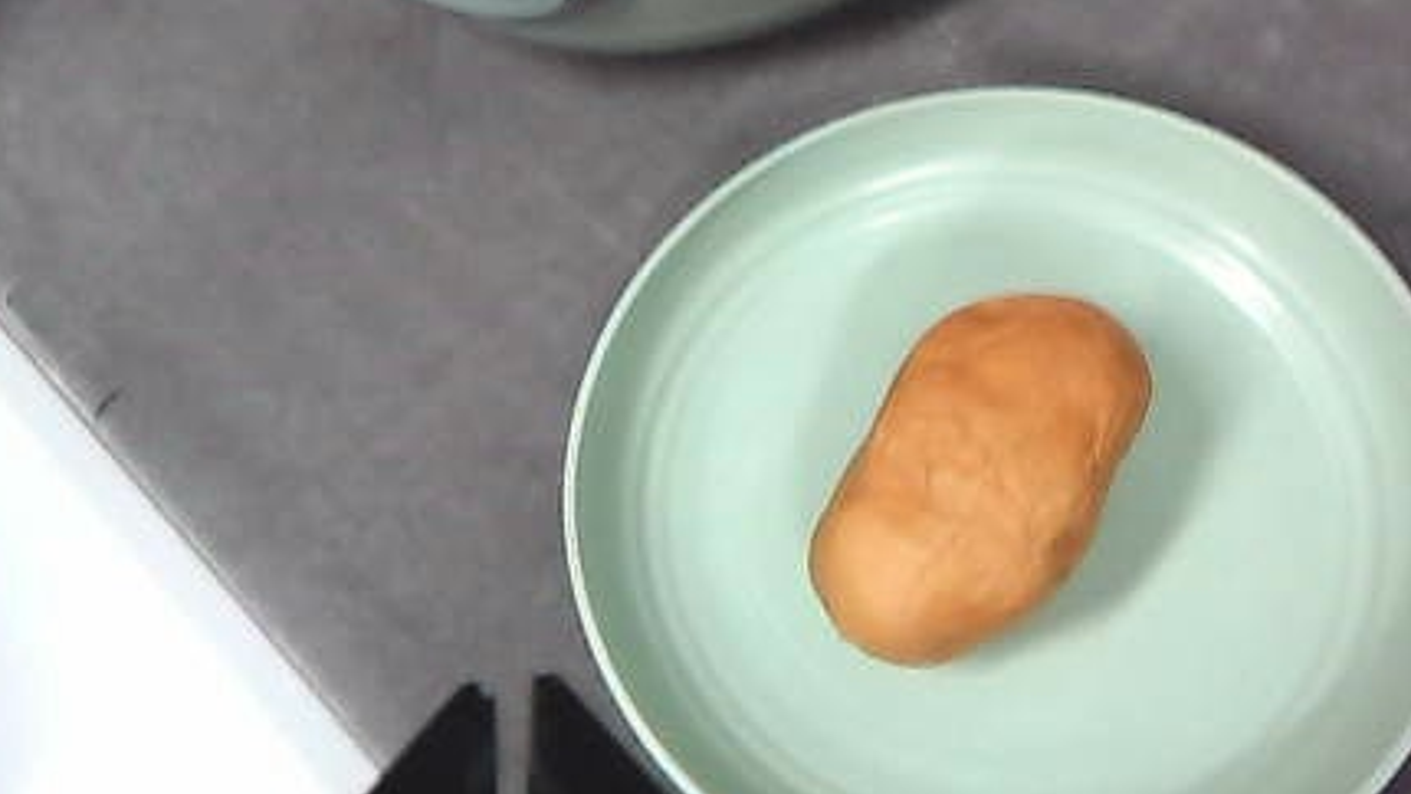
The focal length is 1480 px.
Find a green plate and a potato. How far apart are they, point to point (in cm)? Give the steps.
Green plate: pixel (1140, 756), depth: about 33.4 cm
Potato: pixel (963, 510), depth: about 31.4 cm
Gap in the image plane: about 7.3 cm
Depth gap = 33.4 - 31.4 = 2.0 cm
Distance = sqrt(gap in the image plane^2 + depth gap^2) = sqrt(7.3^2 + 2.0^2) = 7.6 cm
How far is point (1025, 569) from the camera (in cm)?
31.1
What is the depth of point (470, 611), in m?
0.40
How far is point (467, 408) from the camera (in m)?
0.42
